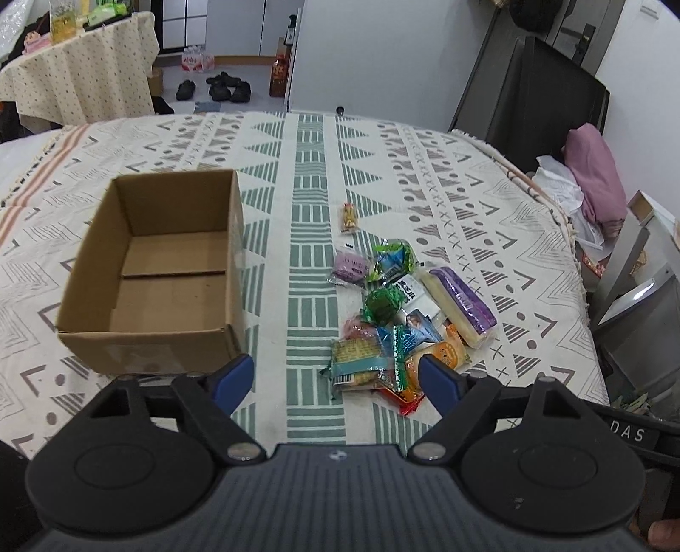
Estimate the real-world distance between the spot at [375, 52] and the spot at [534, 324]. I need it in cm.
146.0 cm
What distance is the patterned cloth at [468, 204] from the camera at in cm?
50.8 cm
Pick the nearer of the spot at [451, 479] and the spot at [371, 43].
the spot at [451, 479]
